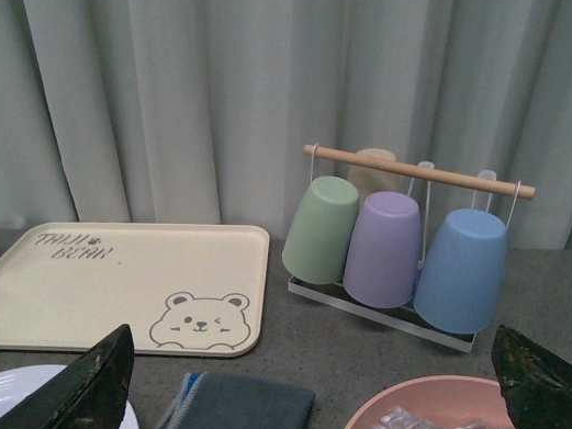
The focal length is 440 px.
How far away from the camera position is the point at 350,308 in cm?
52.7

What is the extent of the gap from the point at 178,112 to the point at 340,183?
0.824ft

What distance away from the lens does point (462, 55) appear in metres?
0.60

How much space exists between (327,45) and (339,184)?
0.20 metres

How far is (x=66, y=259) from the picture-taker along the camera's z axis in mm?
621

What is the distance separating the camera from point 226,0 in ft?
1.79

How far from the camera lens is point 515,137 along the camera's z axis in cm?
63.9

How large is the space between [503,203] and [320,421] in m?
0.30

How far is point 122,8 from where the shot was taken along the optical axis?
550mm

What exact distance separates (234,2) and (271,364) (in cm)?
43.0

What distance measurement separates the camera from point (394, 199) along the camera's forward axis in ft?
1.47

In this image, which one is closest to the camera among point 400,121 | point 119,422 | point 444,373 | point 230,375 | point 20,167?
point 119,422

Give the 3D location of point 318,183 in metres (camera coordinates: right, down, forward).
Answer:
(0.035, -0.033, 0.479)

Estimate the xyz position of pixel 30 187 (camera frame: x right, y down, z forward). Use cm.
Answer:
(-40.0, -4.3, 66.8)

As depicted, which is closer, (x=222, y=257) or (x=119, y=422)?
(x=119, y=422)

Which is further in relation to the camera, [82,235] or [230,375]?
[82,235]

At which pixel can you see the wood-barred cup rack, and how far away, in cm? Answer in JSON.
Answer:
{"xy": [433, 173], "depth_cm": 48.5}

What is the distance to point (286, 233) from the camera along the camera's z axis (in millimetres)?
680
